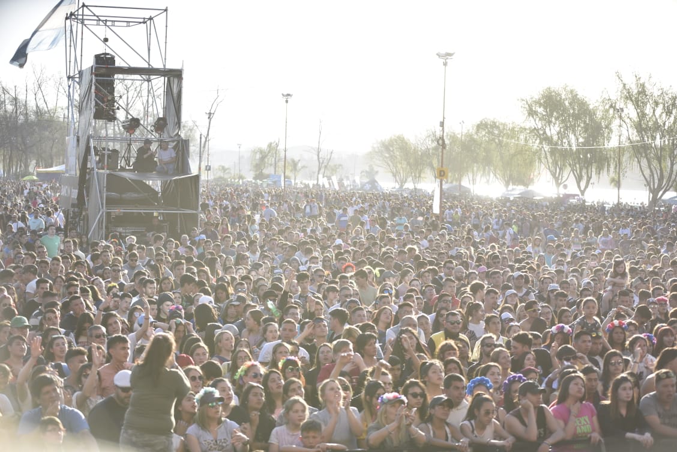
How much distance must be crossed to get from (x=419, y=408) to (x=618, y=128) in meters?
59.6

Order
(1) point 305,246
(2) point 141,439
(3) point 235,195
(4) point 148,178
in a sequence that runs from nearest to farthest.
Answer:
1. (2) point 141,439
2. (1) point 305,246
3. (4) point 148,178
4. (3) point 235,195

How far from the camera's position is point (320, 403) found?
7426 mm

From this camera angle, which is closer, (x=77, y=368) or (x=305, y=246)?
(x=77, y=368)

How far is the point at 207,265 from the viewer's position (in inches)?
602

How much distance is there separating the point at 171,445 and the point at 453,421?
7.51 feet

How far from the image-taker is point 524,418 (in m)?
6.71

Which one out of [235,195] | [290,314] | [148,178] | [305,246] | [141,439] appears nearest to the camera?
[141,439]

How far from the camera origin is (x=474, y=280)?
15.1m

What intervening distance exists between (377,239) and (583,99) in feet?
171

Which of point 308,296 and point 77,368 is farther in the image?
point 308,296

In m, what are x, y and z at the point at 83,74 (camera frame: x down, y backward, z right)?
(-3.90, -22.53, -6.57)

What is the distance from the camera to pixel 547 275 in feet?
46.2

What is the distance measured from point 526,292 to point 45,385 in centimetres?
909

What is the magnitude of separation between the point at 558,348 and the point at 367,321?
6.85ft

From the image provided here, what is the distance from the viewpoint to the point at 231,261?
15203 mm

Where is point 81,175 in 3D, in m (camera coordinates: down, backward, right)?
(-1.25, -21.91, -6.42)

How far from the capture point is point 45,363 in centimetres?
738

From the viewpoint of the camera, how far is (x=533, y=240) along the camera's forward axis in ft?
75.1

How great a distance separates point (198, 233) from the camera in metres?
20.5

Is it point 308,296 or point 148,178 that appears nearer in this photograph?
point 308,296

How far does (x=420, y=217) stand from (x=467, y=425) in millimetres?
33131

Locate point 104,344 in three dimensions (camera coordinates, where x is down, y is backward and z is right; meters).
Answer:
(1.10, -8.16, -2.18)
